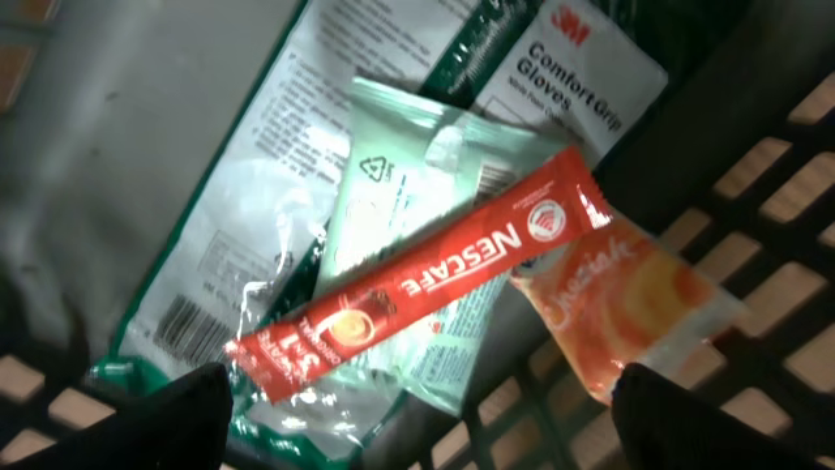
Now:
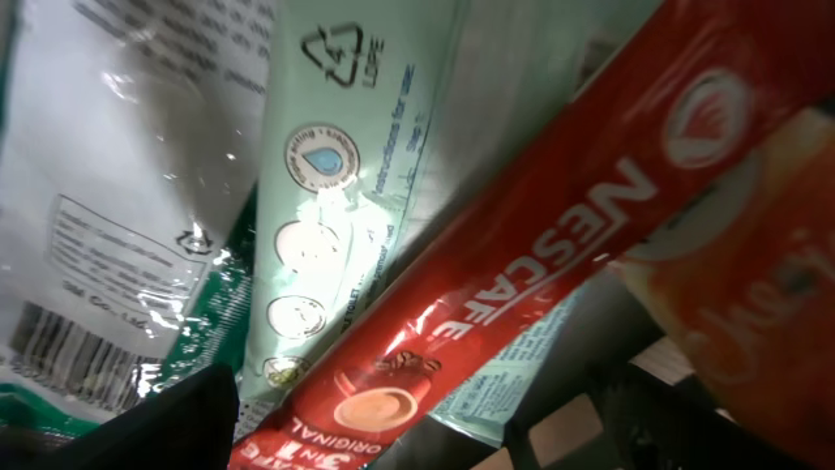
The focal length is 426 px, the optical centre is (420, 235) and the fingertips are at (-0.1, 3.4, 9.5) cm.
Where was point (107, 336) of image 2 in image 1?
[219, 317]
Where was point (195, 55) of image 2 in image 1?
[305, 165]
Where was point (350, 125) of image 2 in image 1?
[377, 198]
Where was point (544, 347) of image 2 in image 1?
[478, 330]
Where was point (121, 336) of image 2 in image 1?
[228, 317]
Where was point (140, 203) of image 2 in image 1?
[260, 236]
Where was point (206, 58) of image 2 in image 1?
[310, 166]
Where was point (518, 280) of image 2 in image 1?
[451, 268]
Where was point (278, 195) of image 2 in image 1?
[339, 230]
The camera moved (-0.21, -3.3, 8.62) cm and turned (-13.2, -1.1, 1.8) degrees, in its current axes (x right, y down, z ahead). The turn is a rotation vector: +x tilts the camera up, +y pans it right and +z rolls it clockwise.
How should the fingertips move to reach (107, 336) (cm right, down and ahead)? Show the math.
In image 1: (219, 317)
Lens distortion: small
Without the rotation = (219, 317) rotated by (13.2, 1.1, -1.8) degrees = (234, 224)
Shift in x = 234 - 107 = 127 px
Pixels from centre = 234 - 420 = -186 px
Depth = (focal length * move right - pixels from centre * move ahead) / shift = (426 * (-0.21) - (-186) * 8.62) / 127 = (-89.46 - (-1603.32)) / 127 = 1513.86 / 127 = 11.9 cm
Right of the camera: about -8.9 cm
Down from the camera: about 2.8 cm
Offset = (right, down, depth) - fingertips = (-8.9, 2.8, 11.9) - (-0.1, 3.4, 9.5) = (-8.8, -0.6, 2.4) cm
Would closing now pinch that exact spot? no
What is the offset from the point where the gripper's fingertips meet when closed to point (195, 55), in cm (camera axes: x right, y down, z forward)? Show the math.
In image 1: (305, 165)
Lens distortion: small
Without the rotation = (305, 165) rotated by (13.2, 1.1, -1.8) degrees = (303, 63)
Shift in x = 303 - 195 = 108 px
Pixels from centre = 303 - 420 = -117 px
Depth = (focal length * move right - pixels from centre * move ahead) / shift = (426 * (-0.21) - (-117) * 8.62) / 108 = (-89.46 - (-1008.54)) / 108 = 919.08 / 108 = 8.5 cm
Right of the camera = (x - centre x) * depth / focal length = (195 - 420) * 8.5 / 426 = -4.5 cm
Down from the camera = (y - centre y) * depth / focal length = (55 - 235) * 8.5 / 426 = -3.6 cm
Offset = (right, down, depth) - fingertips = (-4.5, -3.6, 8.5) - (-0.1, 3.4, 9.5) = (-4.4, -7.0, -1.0) cm
Would closing now pinch that exact spot? no
